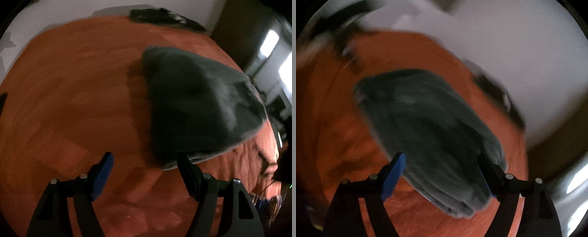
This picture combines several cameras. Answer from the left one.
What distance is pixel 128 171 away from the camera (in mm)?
155

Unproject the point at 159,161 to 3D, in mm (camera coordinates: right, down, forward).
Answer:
(21, 58, 168)

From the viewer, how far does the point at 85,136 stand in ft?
0.54

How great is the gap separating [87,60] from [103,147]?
22.6 cm

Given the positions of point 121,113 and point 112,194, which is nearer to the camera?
point 112,194

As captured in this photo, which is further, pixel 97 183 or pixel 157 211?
pixel 157 211

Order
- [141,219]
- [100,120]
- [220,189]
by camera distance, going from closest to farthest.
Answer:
[220,189] < [141,219] < [100,120]

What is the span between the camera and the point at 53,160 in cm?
13.4

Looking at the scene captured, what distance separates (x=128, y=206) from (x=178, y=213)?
3.34 inches

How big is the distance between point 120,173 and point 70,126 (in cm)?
11.9

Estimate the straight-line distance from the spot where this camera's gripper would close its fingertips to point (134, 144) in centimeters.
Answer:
4.5

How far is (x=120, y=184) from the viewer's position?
0.14 metres

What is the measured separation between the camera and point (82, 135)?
0.16 m

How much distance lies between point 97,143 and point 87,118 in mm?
50

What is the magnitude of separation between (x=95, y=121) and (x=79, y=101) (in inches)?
2.39

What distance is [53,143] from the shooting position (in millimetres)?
145

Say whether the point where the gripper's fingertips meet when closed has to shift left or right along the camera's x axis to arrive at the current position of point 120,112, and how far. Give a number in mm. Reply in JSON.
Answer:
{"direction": "left", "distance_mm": 45}

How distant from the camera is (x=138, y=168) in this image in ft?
0.52

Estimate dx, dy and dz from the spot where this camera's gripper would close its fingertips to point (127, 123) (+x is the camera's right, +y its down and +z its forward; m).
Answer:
(-0.031, -0.036, 0.054)

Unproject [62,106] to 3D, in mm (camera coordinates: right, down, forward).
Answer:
(-166, -35, 176)

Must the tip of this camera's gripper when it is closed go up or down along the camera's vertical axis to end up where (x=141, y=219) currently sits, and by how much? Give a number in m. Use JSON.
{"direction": "down", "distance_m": 0.112}

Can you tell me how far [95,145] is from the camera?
0.525 feet

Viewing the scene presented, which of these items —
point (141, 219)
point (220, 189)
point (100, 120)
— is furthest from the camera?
point (100, 120)

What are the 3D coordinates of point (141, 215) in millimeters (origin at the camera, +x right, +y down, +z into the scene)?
(-7, 139, 129)

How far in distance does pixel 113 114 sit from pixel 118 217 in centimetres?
17.3

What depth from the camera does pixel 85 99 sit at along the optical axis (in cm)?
19.0

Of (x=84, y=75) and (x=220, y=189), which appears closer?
(x=220, y=189)
